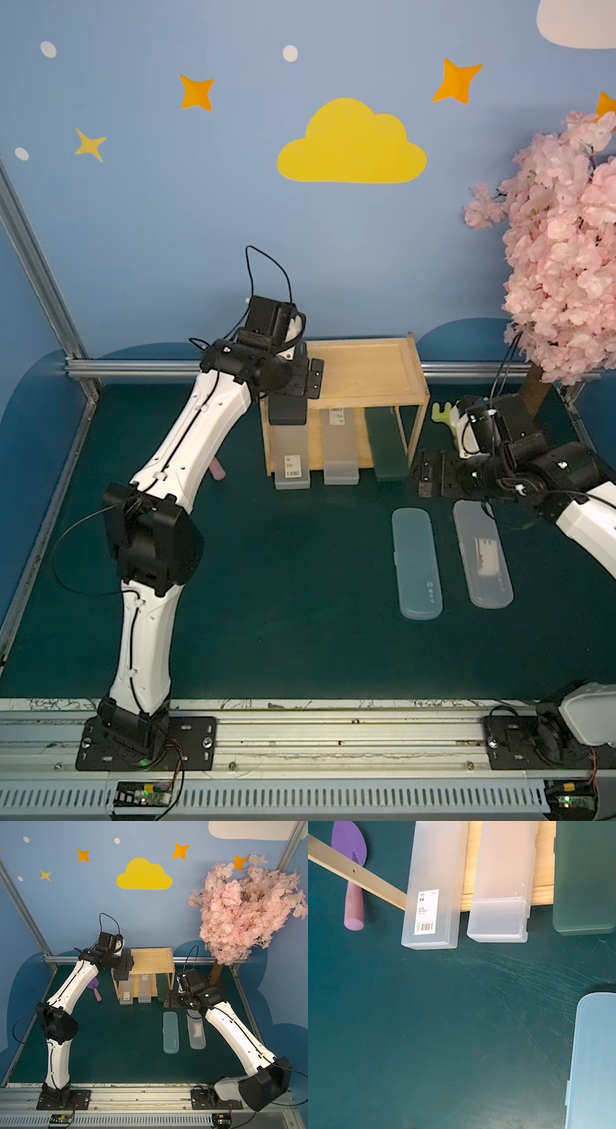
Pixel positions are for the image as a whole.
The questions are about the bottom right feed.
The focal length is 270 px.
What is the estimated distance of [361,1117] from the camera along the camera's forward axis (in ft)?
1.458

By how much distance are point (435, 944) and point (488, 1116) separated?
0.211 m

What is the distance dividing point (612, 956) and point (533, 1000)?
0.108m

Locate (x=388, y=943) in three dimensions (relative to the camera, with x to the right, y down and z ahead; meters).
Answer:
(-0.105, -0.045, 0.485)

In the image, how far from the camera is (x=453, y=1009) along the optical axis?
397mm

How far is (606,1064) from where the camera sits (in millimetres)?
261

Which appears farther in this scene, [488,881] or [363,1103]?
[363,1103]

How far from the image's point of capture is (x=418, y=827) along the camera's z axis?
429 mm

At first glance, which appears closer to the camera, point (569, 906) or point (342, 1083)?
point (569, 906)

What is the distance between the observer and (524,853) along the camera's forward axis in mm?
332

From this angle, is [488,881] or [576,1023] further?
[488,881]

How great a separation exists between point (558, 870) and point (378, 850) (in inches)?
13.67

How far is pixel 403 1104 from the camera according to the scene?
0.409 m

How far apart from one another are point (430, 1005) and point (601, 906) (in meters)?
0.263

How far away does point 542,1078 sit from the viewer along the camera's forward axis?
310 millimetres

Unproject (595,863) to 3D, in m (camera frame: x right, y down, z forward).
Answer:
(0.145, -0.115, 0.280)

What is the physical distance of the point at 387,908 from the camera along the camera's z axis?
1.645 ft

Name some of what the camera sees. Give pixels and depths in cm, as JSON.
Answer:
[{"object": "table", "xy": [363, 1037], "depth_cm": 47.3}, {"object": "outer frosted case", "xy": [433, 874], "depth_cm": 39.8}, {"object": "teal case", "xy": [603, 1104], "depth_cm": 25.4}]
